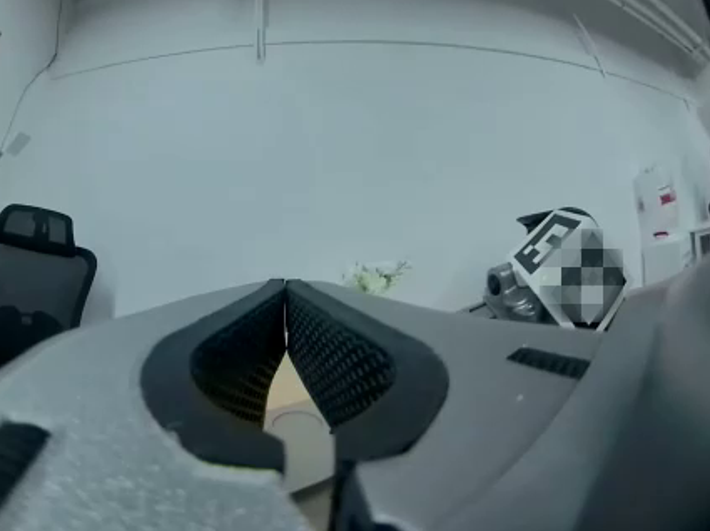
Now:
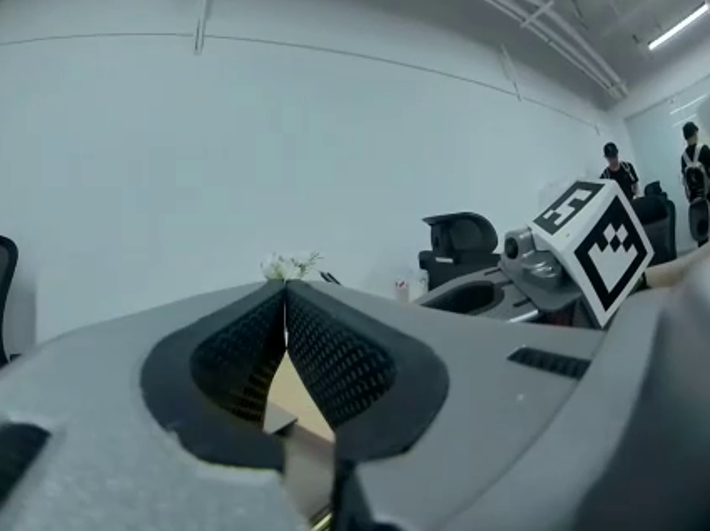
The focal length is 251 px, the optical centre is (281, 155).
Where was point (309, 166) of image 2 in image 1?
[387, 167]
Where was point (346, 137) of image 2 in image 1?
[424, 133]
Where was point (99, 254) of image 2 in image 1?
[175, 264]
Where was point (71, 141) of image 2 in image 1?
[145, 156]
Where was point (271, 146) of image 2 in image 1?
[344, 148]
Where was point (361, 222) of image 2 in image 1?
[447, 226]
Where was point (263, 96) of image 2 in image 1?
[331, 97]
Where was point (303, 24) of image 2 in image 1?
[363, 19]
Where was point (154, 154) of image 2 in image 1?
[226, 164]
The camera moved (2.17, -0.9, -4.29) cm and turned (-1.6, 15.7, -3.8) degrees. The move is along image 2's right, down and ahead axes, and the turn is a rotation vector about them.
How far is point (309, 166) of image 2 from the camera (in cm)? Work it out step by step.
In image 1: (387, 167)
Lens distortion: small
Without the rotation = (387, 167) rotated by (1.6, -15.7, 3.8) degrees = (312, 164)
Disparity in x = 312 − 309 = 3 px, too small to triangulate
Depth by eye ≈ 119.3 cm
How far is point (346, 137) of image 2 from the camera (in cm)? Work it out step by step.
In image 1: (424, 133)
Lens distortion: too large to triangulate
Depth by eye ≈ 127.4 cm
